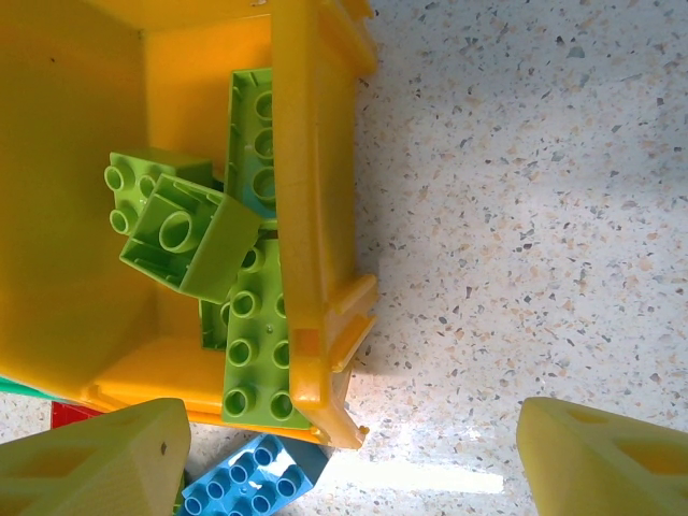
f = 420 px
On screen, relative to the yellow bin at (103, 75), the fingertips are lower.
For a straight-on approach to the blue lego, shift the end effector 3.3 cm left and 9.1 cm down.
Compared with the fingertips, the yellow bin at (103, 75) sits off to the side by 10.0 cm left.
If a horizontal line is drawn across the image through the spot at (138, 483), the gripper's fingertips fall above it.
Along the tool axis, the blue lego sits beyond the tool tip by 5.6 cm.
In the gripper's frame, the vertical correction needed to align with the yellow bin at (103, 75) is 6.5 cm up.
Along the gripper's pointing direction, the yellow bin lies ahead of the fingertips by 11.7 cm.
